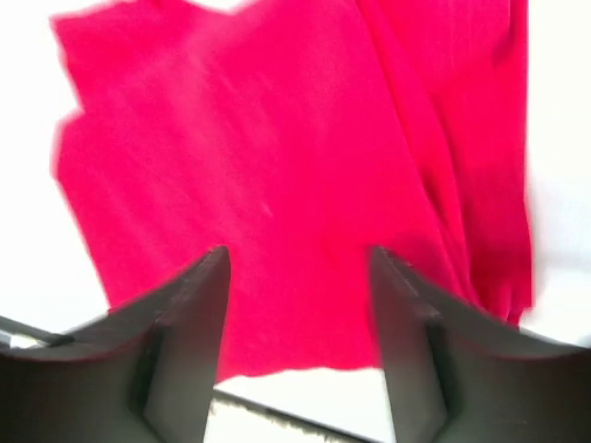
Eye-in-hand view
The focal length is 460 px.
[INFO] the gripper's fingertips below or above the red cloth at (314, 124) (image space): below
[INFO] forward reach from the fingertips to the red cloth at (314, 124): 8 cm
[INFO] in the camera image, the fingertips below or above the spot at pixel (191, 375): above
